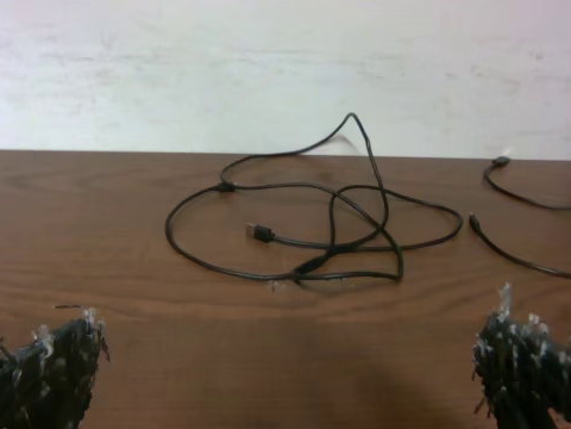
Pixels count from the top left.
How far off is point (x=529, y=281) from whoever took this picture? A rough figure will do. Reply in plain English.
Point (x=529, y=281) sits about 0.38 m away.
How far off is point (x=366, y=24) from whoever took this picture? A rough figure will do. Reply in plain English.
Point (x=366, y=24) sits about 0.53 m away.
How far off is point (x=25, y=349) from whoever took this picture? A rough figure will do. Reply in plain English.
Point (x=25, y=349) sits about 0.07 m away.
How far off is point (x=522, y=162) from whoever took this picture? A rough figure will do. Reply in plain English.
Point (x=522, y=162) sits about 0.64 m away.
